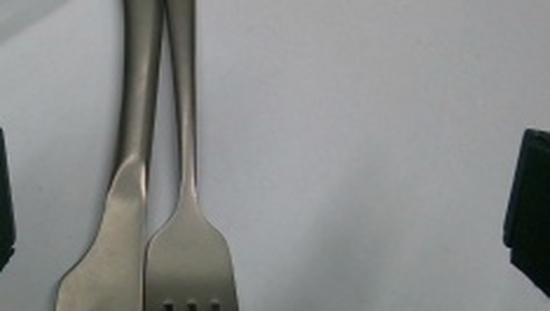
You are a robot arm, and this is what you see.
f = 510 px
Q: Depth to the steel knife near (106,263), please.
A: 13.1 cm.
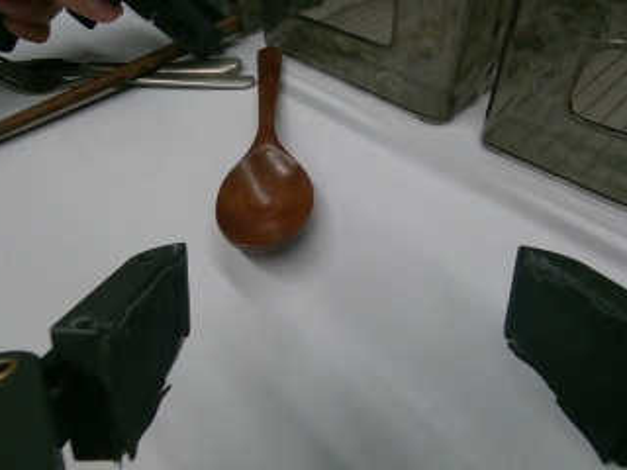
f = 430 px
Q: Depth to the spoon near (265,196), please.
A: 18.0 cm.
